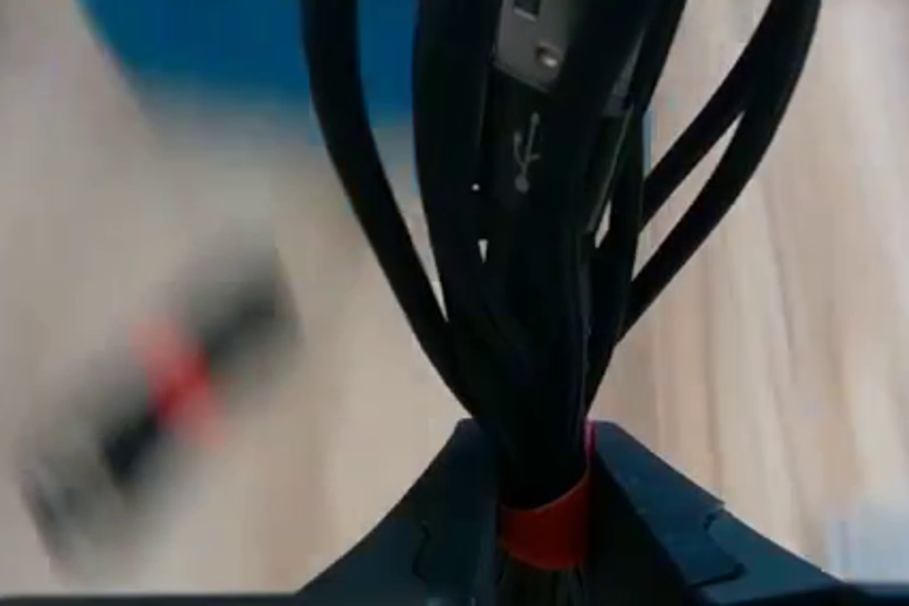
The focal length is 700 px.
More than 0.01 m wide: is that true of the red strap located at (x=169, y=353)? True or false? true
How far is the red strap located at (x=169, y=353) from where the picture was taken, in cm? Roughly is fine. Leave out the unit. 30
